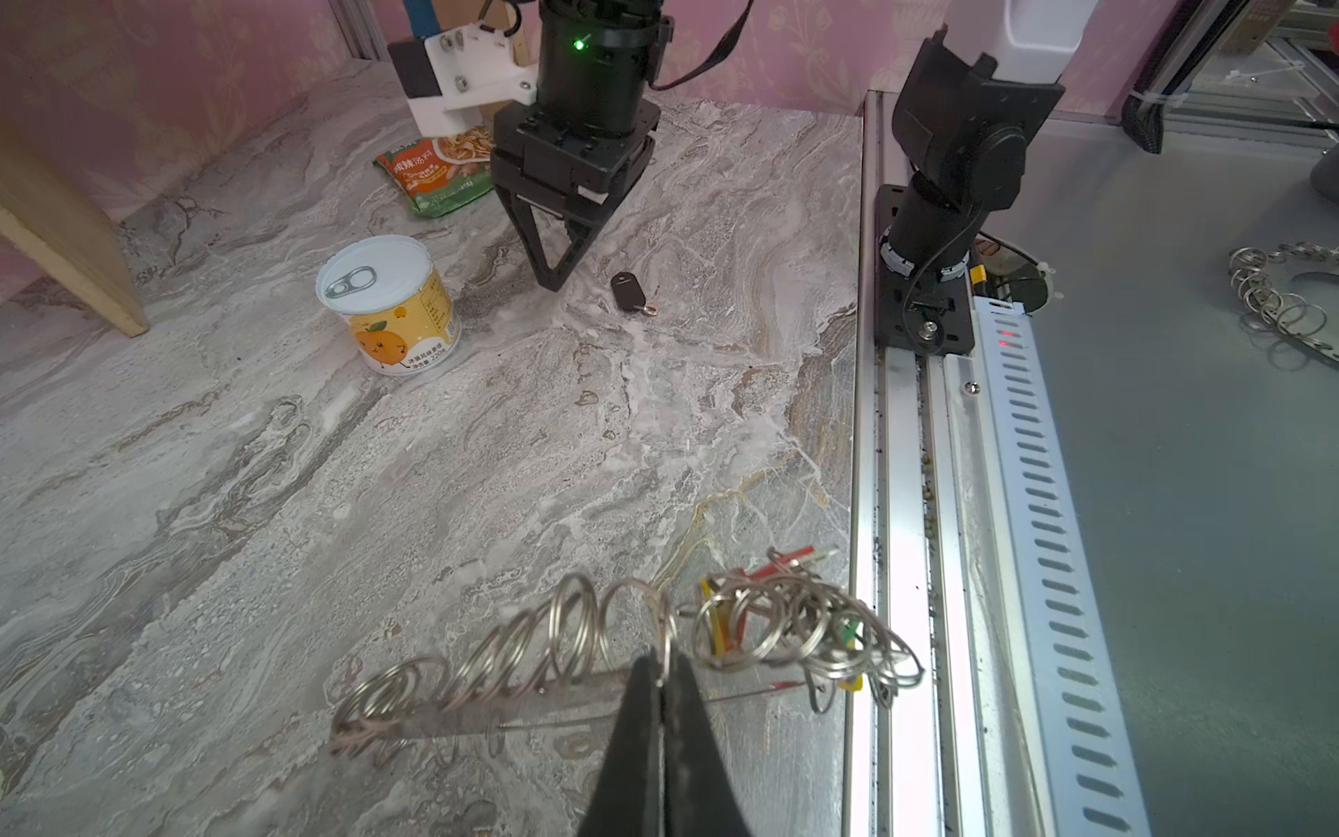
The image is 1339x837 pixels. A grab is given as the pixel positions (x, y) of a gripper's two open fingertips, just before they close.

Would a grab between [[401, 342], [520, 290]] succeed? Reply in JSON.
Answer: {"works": false, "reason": "finger_hits_object"}

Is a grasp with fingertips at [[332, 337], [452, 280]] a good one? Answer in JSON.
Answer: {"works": true}

